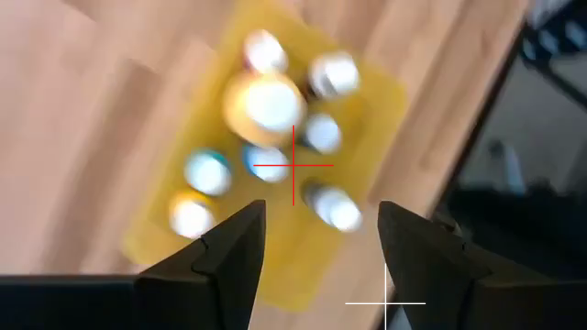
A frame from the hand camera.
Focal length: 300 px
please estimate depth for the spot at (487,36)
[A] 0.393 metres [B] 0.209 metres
[A]
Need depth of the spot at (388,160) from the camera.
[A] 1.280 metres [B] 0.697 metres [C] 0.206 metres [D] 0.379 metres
[D]
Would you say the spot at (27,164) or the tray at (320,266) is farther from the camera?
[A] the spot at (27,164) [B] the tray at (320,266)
[B]
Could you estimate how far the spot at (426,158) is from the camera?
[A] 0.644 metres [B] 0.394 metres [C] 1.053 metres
[B]
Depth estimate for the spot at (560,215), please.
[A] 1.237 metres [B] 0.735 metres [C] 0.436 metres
[B]
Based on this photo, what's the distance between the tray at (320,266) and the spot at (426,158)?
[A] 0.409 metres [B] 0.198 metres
[B]
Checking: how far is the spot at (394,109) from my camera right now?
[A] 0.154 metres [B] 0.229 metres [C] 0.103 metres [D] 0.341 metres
[D]
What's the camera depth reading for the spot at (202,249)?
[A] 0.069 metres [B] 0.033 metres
[A]
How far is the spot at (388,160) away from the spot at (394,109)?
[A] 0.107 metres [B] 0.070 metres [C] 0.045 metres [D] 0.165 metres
[B]
